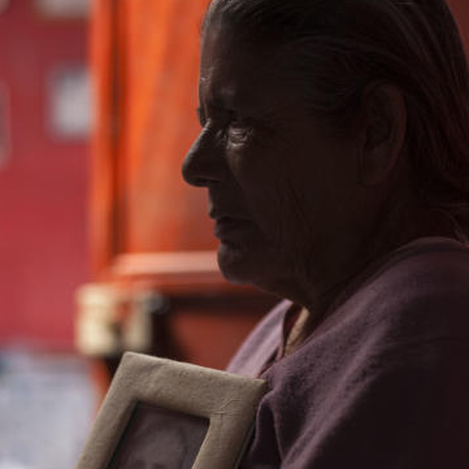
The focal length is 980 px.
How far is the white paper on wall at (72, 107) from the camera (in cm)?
385.7
